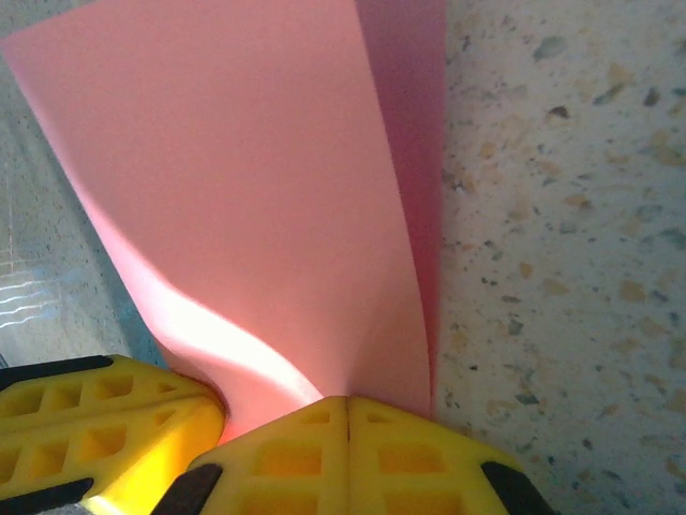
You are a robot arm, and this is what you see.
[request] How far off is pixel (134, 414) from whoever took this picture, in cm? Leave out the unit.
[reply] 11.5
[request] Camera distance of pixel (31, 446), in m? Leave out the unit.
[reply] 0.105
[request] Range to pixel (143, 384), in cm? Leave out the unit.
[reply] 12.7
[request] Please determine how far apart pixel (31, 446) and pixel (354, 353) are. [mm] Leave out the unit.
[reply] 88
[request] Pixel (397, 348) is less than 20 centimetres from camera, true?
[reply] Yep.
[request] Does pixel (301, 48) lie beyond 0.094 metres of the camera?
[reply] Nope.
